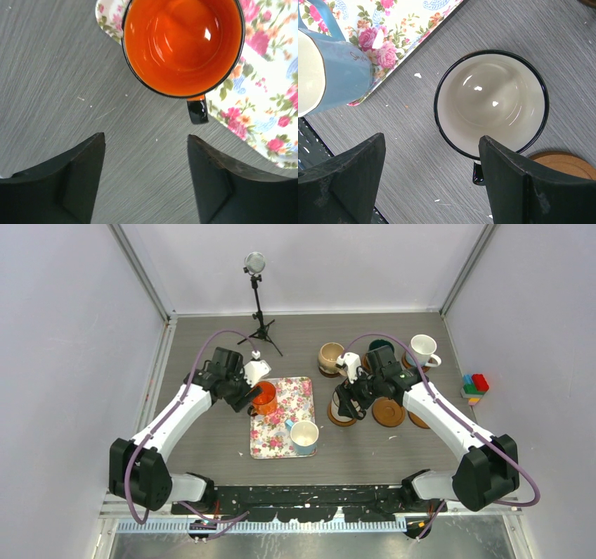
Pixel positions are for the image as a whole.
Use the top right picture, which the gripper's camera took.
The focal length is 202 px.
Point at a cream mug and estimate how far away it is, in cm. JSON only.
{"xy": [492, 100], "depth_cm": 25.0}
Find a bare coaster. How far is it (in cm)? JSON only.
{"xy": [569, 166], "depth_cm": 24.3}
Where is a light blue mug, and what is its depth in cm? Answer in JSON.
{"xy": [341, 70], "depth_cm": 19.4}
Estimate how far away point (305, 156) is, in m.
0.335
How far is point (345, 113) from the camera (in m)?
0.306
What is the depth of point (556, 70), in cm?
23.6
